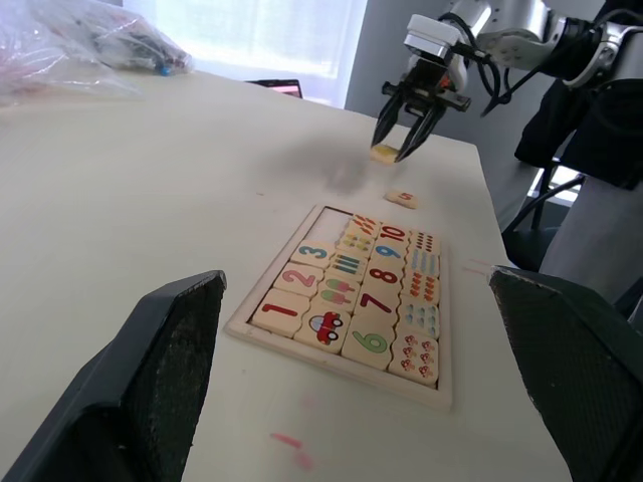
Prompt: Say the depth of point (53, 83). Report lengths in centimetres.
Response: 48.0 centimetres.

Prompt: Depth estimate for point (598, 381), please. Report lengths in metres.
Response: 0.063 metres.

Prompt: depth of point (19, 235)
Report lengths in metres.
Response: 0.262 metres.

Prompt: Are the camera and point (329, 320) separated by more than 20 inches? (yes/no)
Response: No.

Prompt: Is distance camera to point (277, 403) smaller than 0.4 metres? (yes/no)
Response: Yes.

